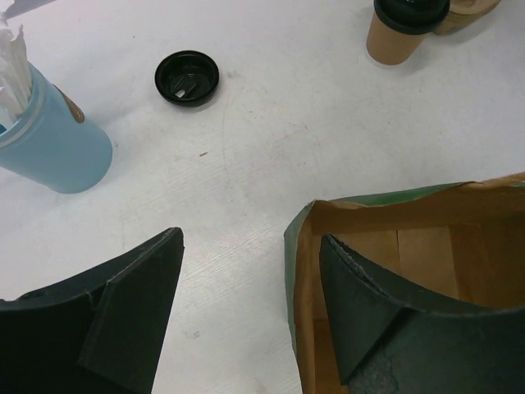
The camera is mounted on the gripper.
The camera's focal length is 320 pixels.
1. To reach the black lid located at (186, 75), what x, y, z offset in centimetres should be added to the fingertip position? Axes are the camera's: x right, y down, z forward.
[-10.3, -19.9, 31.9]
2. Estimate the position of the cup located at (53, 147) with respect to the gripper's fingertips: three numbers x, y, z in centimetres, camera axes x right, y down, z forward.
[-21.6, -7.4, 19.2]
